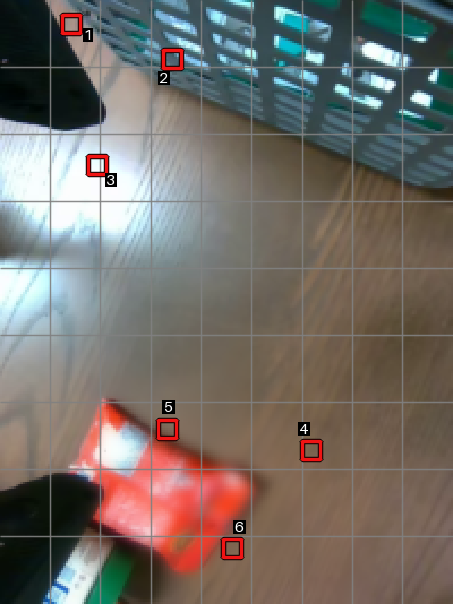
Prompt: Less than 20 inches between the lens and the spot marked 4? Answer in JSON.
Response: {"result": true}

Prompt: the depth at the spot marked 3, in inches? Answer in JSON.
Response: {"result_in": 15.7}

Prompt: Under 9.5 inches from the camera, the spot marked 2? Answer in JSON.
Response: {"result": false}

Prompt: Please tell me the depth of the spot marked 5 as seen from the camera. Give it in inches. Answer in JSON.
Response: {"result_in": 16.0}

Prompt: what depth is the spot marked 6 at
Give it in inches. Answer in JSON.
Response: {"result_in": 16.0}

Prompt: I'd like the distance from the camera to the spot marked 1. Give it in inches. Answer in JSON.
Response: {"result_in": 15.6}

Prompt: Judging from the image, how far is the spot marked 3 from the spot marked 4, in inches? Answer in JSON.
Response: {"result_in": 13.7}

